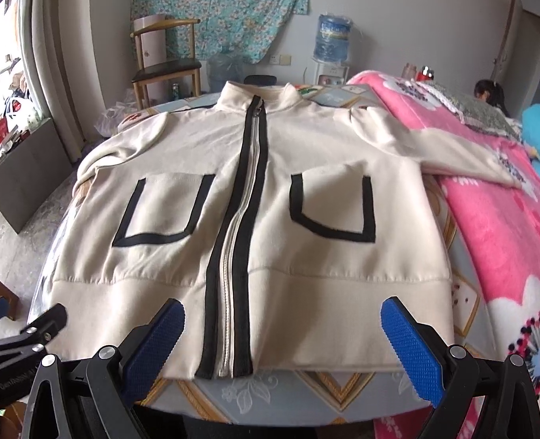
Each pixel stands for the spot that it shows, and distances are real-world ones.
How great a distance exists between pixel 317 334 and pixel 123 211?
266mm

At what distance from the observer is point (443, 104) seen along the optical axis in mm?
622

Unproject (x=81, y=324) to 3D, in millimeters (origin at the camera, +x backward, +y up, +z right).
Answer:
(-170, -99, -188)

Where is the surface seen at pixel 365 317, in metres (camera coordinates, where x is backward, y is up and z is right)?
(-0.184, -0.083, 0.082)

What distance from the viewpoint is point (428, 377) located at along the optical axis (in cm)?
5.5

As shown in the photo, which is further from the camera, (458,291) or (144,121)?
(144,121)

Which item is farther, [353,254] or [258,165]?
[258,165]

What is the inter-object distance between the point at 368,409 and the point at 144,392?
17.6 centimetres

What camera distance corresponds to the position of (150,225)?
0.248 m

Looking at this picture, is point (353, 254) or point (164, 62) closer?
point (353, 254)

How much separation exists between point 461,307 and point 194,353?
26.3cm

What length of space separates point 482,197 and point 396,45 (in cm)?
202.5

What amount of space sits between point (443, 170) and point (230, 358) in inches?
15.98

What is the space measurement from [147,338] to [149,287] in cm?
13.7

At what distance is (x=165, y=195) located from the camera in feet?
0.914

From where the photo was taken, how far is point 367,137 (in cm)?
38.9

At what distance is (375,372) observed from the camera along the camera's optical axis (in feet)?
0.524

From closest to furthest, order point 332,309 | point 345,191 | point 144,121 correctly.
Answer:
point 332,309 → point 345,191 → point 144,121

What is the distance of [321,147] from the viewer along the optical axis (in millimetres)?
374

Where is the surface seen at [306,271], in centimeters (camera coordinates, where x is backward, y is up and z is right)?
(-21.4, -4.7, 3.3)

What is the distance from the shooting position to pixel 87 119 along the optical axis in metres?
1.237

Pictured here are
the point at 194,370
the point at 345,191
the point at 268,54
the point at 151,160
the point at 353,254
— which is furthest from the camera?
the point at 268,54

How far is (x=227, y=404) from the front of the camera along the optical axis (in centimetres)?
14.9
